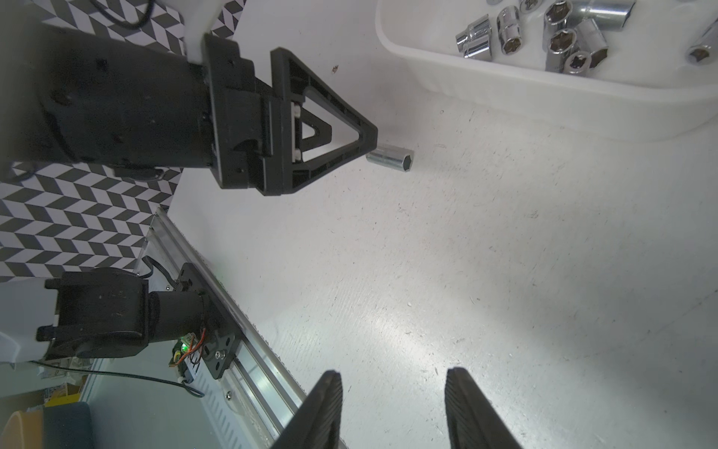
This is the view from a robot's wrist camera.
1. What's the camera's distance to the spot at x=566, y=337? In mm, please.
160 mm
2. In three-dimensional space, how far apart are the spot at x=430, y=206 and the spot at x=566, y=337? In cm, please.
12.5 cm
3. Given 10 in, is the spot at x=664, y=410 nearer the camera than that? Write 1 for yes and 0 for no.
1
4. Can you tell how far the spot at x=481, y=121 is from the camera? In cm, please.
20.7 cm
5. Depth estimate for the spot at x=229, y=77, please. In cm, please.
12.0 cm
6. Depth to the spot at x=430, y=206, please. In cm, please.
21.9 cm
